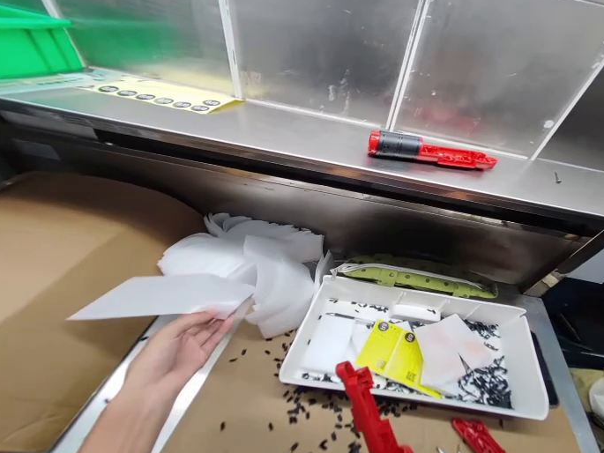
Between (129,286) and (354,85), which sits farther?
(129,286)

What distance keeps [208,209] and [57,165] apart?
290 millimetres

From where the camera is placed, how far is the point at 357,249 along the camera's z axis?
70.4 cm

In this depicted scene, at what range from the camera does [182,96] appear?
1.362 feet

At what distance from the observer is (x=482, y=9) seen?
22.1 centimetres

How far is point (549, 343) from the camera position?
487mm

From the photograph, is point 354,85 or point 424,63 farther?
point 354,85

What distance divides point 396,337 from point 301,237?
0.309 m

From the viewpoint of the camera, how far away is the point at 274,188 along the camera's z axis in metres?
0.600

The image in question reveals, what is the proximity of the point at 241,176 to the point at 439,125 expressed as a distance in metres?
0.388

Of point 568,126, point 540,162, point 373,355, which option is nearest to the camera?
point 568,126

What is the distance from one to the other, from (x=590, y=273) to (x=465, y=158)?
544mm

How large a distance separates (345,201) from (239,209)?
233 millimetres

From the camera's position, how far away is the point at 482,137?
33.0 cm

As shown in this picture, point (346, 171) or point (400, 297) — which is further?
point (400, 297)

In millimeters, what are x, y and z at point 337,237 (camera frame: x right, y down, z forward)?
(80, 34, 669)

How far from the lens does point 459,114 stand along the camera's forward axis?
318mm

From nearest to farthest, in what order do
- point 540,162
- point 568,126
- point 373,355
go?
point 568,126
point 540,162
point 373,355

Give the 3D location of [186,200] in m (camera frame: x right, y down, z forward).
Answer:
(-0.223, -0.078, 0.709)

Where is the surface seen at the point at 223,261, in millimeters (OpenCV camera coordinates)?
(-127, 78, 609)

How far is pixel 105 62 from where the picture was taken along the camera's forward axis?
478 mm

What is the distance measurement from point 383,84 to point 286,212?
393mm

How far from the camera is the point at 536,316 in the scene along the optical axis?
537mm
